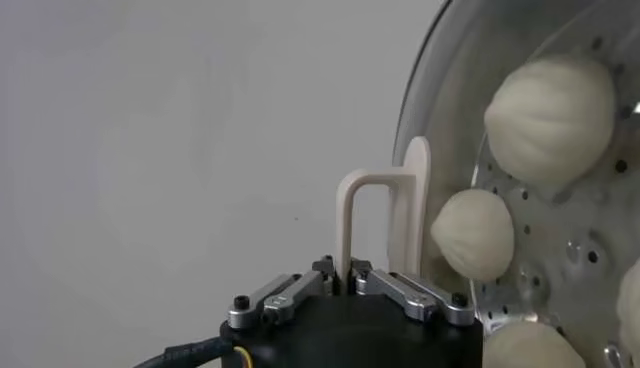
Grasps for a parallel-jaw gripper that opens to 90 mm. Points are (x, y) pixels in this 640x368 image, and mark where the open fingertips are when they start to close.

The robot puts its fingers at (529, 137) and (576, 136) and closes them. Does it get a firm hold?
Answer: No

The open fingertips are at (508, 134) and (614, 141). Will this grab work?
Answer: Yes

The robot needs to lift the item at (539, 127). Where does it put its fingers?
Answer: [[534, 193], [563, 43]]

